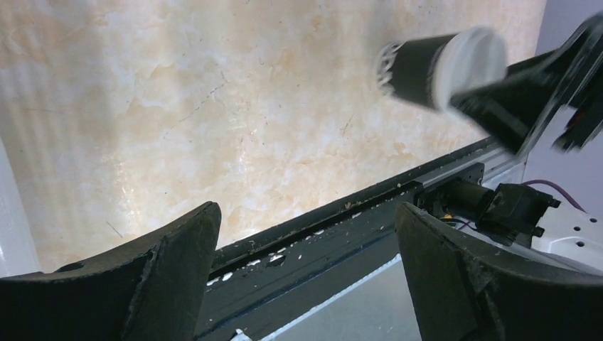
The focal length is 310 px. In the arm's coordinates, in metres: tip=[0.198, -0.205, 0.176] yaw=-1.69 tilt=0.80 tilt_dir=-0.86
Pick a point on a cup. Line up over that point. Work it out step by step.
Cup: at (434, 67)
Going straight down, the gripper lands at: (202, 146)
Gap right in the picture ≈ 0.193 m
Gap up in the picture ≈ 0.069 m
Picture right, in the arm's axes = (cos(yaw), sin(yaw)) = (cos(-1.69), sin(-1.69)) = (-0.119, -0.993)
Picture up, in the arm's axes = (-sin(yaw), cos(yaw)) = (0.993, -0.119)
Move = gap right * picture right + gap up * picture up = 0.193 * (-0.119, -0.993) + 0.069 * (0.993, -0.119) = (0.046, -0.200) m
New position = tip + move = (0.198, -0.205) + (0.046, -0.200) = (0.244, -0.405) m
Distance to move = sqrt(0.046^2 + (-0.200)^2) = 0.205 m
Lined up before moving (within 0.02 m)? 0.205 >= 0.02, so no
